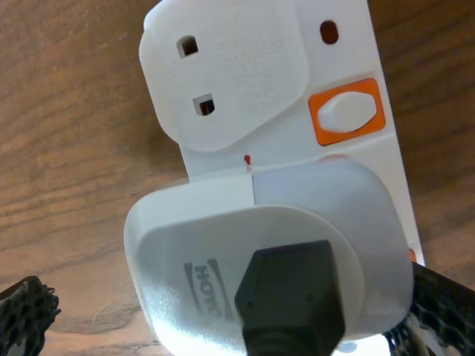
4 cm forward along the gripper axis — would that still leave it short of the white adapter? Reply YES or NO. NO.
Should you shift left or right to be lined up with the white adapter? Right.
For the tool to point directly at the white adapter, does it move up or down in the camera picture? Up.
